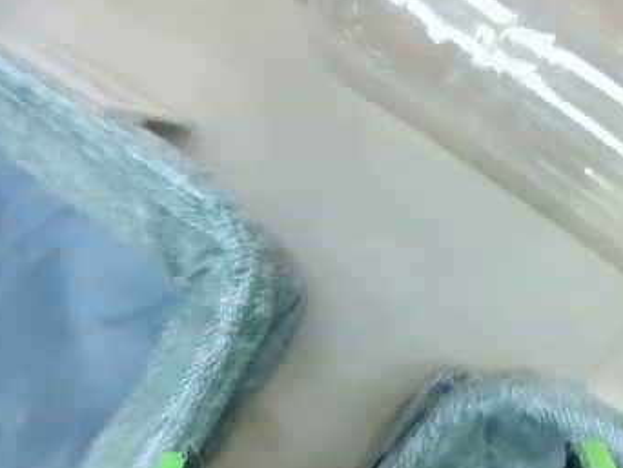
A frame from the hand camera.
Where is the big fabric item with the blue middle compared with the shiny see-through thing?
The fabric item is to the left of and below the shiny see-through thing in the picture.
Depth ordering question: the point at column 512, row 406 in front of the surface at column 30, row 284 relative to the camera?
yes
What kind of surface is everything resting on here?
a plain pale tan surface
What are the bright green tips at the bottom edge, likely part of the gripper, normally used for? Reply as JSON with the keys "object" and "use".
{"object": "green gripper tips", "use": "gripping and picking things up"}
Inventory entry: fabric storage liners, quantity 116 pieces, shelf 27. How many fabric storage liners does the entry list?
116 pieces
